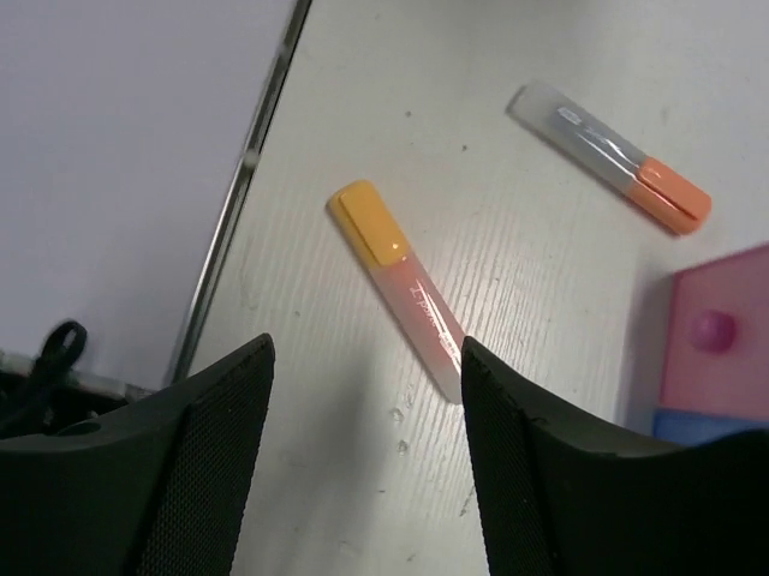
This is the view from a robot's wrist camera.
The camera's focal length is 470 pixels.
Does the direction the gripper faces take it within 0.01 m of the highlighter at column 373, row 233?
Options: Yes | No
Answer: No
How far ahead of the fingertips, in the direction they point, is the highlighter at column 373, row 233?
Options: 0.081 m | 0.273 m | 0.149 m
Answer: 0.081 m
